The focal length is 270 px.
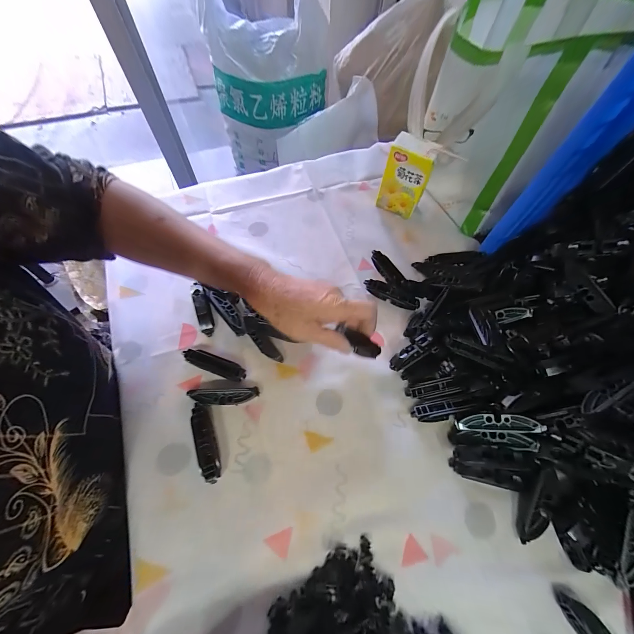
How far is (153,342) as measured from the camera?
352 millimetres

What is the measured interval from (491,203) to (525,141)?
0.267 ft

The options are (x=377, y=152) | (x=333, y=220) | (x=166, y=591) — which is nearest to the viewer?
(x=166, y=591)

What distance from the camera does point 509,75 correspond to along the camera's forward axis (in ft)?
0.977

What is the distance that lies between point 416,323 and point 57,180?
40.1cm

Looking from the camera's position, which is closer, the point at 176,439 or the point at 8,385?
the point at 8,385

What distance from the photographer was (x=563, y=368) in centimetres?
28.0

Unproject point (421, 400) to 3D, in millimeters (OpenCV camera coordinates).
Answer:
(126, 100, 331)

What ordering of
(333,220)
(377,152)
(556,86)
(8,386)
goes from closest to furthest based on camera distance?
(8,386)
(556,86)
(333,220)
(377,152)

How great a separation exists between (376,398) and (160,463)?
0.823ft

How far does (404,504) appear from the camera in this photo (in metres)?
0.288

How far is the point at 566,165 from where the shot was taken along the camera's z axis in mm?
285

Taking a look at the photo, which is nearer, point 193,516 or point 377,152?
point 193,516

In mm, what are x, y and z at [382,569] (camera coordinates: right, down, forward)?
(64, 244, 265)

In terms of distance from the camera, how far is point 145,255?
0.313 meters

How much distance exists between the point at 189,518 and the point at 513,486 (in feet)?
1.105

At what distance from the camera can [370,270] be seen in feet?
1.379

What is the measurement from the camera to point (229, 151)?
52.97 inches

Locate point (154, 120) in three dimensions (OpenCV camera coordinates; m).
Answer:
(-0.547, -0.665, 0.927)

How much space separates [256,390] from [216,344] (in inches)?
3.39

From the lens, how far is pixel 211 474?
0.924ft

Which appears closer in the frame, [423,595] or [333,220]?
[423,595]

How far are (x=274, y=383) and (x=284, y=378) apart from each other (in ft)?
0.045
